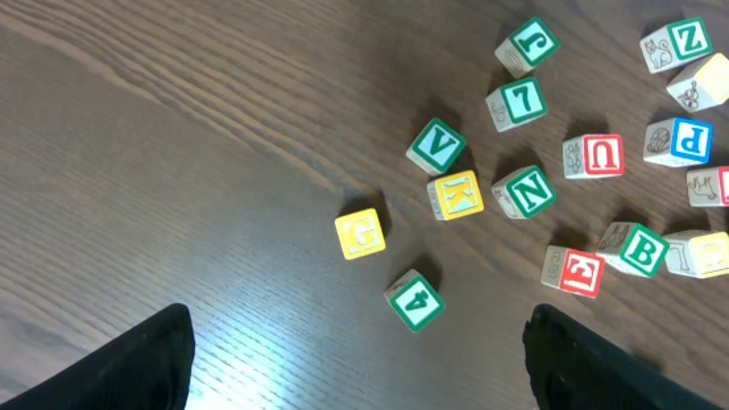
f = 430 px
### Along the image's horizontal axis, which side of the jaws does the small green-lettered wooden cube located at <415, 302> fall on?
(A) right
(B) left
A

### Ignoring horizontal offset, is the small green-lettered wooden cube located at <415, 302> down or up from the yellow-faced cube located at <357, 228> in the frame?
(A) up
(B) down
B

### Would the fingertips move past the small green-lettered wooden cube located at <415, 302> with the gripper advancing 8.5 cm?
(A) No
(B) Yes
A

### Would the gripper's fingertips stop short of the yellow-faced cube located at <357, 228> on a forward move of 8 cm?
(A) No
(B) Yes
B

